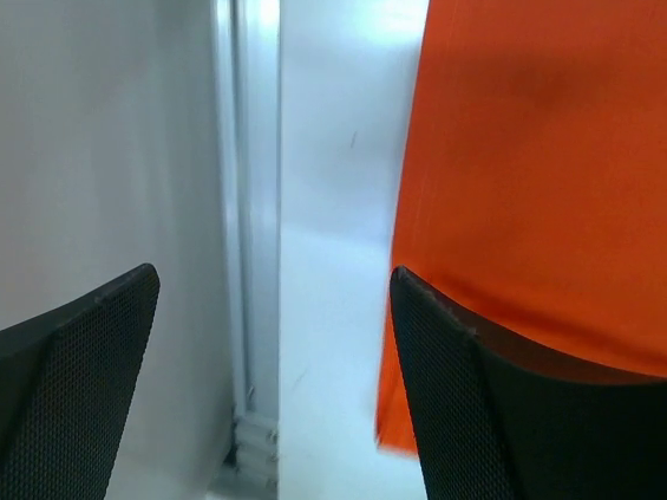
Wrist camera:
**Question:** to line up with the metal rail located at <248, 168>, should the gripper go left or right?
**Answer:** left

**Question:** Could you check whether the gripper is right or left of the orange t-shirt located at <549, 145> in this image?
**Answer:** left

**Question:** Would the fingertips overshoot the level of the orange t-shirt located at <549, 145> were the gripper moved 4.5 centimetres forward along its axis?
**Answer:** no

